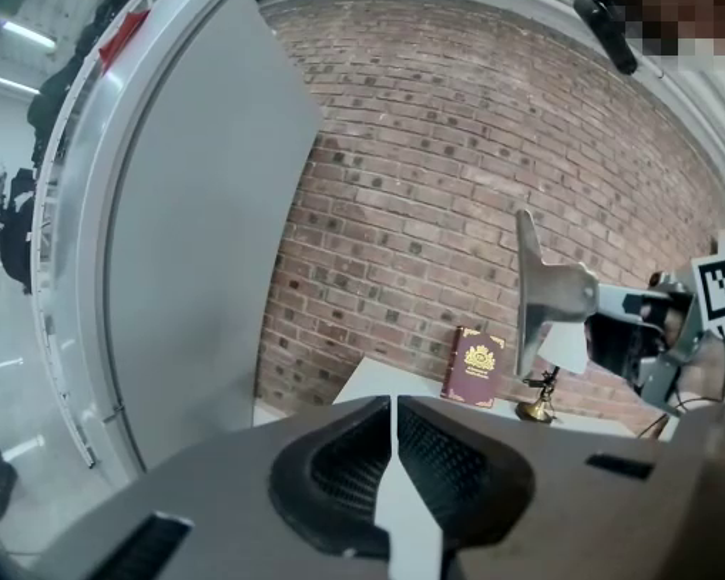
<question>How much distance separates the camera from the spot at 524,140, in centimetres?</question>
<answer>It's 52.6 centimetres away.</answer>
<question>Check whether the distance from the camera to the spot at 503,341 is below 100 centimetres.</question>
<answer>yes</answer>
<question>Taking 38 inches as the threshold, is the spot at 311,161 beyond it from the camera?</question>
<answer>no</answer>
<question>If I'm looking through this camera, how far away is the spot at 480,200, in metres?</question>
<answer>0.593 metres.</answer>
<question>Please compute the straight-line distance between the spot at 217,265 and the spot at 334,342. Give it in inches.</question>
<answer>Around 17.6 inches, point to point.</answer>
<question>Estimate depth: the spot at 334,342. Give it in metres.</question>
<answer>Its depth is about 0.757 metres.</answer>
